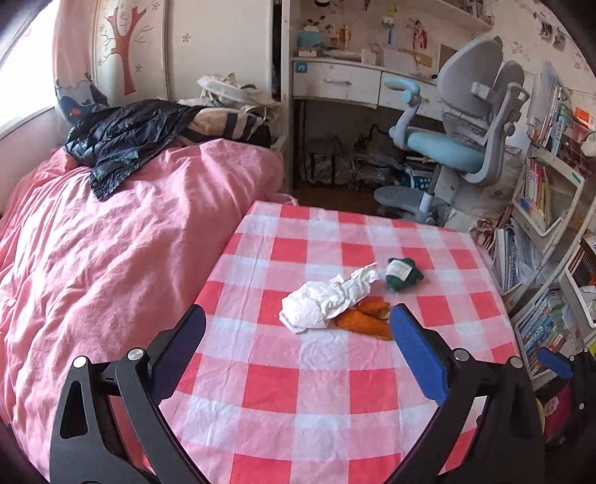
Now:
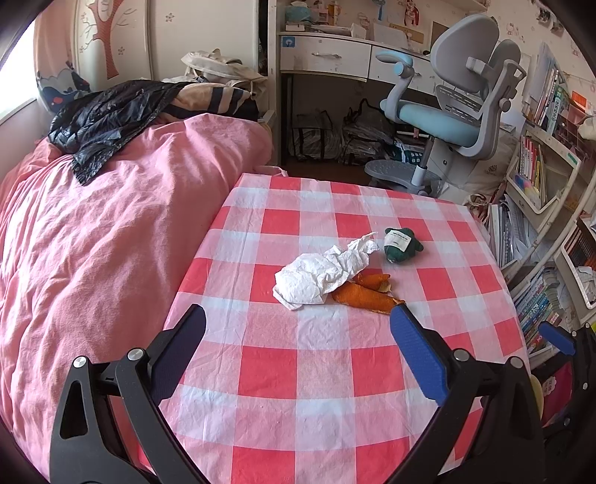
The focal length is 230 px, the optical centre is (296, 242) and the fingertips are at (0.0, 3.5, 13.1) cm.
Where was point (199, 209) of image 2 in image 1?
[212, 234]
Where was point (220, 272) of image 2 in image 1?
[231, 295]
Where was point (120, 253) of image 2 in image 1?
[137, 271]
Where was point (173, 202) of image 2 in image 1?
[188, 226]
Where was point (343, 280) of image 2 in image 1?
[344, 307]
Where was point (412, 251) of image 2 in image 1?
[413, 280]
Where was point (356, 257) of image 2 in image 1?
[358, 285]
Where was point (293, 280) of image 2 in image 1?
[299, 305]
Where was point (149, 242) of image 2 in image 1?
[165, 262]
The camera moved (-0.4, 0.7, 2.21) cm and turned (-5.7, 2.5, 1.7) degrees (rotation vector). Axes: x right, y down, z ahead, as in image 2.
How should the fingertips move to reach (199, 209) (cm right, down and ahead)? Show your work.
In image 1: (212, 234)
Lens distortion: small
Corrected for the turn = (212, 234) rotated by (5.7, -2.5, -1.7) degrees = (199, 213)
Disparity in y = 213 - 209 = 4 px, too small to triangulate
Estimated depth ≈ 33.0 cm
Right of the camera ≈ -14.9 cm
Down from the camera ≈ -5.1 cm
From the fingertips = (right, down, depth) - fingertips = (-14.9, -5.1, 33.0) - (0.0, 3.5, 13.1) = (-14.9, -8.6, 19.9) cm
Between the fingers? no
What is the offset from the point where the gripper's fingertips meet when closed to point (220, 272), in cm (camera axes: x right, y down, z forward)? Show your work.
In image 1: (231, 295)
Lens distortion: small
Corrected for the turn = (231, 295) rotated by (5.7, -2.5, -1.7) degrees = (223, 274)
Disparity in x = 223 - 220 = 3 px, too small to triangulate
Estimated depth ≈ 27.2 cm
Right of the camera ≈ -9.4 cm
Down from the camera ≈ 3.7 cm
From the fingertips = (right, down, depth) - fingertips = (-9.4, 3.7, 27.2) - (0.0, 3.5, 13.1) = (-9.4, 0.2, 14.1) cm
Between the fingers? no
